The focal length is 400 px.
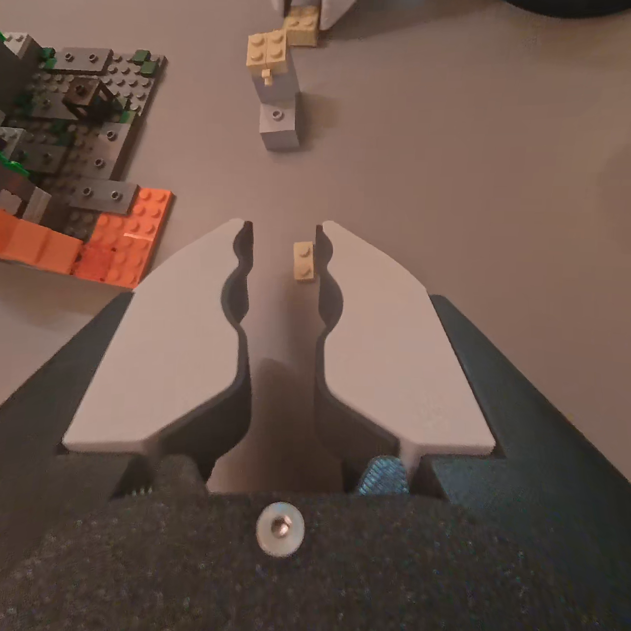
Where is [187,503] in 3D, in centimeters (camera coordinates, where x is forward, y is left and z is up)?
(5.5, 1.7, -2.3)

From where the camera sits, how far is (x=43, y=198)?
16.2 centimetres

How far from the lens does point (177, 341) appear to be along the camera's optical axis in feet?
0.262

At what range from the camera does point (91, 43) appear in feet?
0.672

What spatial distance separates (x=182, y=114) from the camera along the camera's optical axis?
0.187 meters

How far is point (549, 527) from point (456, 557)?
0.055 ft

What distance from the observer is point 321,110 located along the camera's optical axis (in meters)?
0.178

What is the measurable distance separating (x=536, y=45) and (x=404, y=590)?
21.3 cm

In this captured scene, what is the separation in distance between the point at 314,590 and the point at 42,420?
0.159 feet

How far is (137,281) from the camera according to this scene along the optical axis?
16.7 cm

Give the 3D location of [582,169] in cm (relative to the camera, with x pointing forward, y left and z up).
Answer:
(15.8, -10.3, 5.9)

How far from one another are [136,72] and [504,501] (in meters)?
0.237

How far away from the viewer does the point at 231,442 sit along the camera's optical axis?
0.258 feet

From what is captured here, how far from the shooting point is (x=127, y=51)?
200 mm

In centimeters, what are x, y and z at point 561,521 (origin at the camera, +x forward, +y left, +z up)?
(6.2, -3.3, -2.7)

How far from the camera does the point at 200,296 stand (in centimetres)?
9.0
